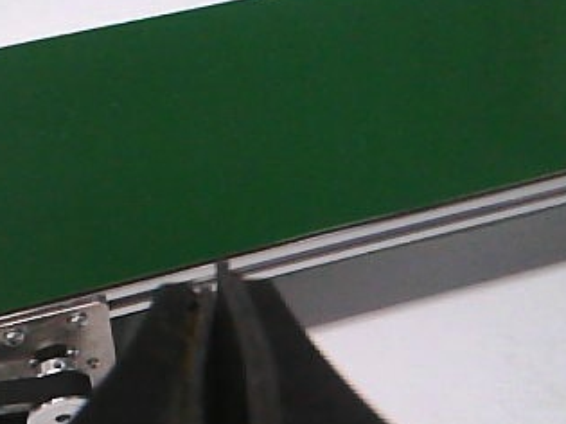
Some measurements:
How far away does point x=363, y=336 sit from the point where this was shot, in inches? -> roughly 16.5 in
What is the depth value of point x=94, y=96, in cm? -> roughly 40.5 cm
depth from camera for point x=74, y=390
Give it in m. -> roughly 0.343 m
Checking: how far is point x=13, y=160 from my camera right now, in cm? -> roughly 37.9 cm
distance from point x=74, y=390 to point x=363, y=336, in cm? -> roughly 14.0 cm
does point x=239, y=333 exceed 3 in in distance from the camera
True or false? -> true
